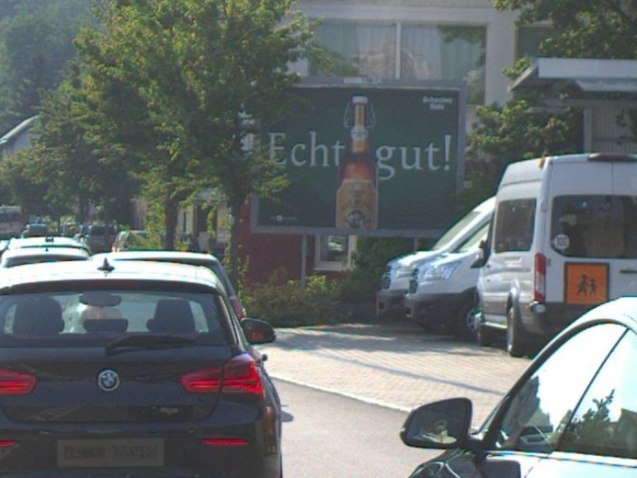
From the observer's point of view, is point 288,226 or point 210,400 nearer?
point 210,400

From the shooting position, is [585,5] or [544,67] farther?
[544,67]

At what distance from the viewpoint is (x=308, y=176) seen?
57058 mm

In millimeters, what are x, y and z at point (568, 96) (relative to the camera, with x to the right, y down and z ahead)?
(4622, -2615, 58738)

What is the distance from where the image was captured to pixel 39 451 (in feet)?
48.7

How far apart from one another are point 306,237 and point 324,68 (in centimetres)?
338

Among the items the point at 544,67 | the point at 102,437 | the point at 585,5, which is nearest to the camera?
the point at 102,437

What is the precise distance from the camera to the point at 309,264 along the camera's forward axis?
207ft

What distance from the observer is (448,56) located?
63382 mm

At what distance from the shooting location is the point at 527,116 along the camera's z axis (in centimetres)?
5751

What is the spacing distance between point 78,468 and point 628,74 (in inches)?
1571

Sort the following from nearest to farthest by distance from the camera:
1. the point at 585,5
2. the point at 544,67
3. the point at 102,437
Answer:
1. the point at 102,437
2. the point at 585,5
3. the point at 544,67

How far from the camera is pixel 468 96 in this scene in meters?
57.0

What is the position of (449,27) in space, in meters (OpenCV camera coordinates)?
(2.62, -4.22, 63.31)

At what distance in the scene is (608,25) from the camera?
56035mm

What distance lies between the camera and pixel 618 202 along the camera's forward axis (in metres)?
41.5

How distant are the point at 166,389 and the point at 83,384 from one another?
0.41 meters

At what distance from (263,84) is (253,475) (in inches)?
1537

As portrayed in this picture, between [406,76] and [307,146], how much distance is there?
2180 mm

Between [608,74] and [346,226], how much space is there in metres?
6.06

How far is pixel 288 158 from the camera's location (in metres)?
57.1

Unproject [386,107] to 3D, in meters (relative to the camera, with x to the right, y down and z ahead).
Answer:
(1.23, -2.37, 57.07)
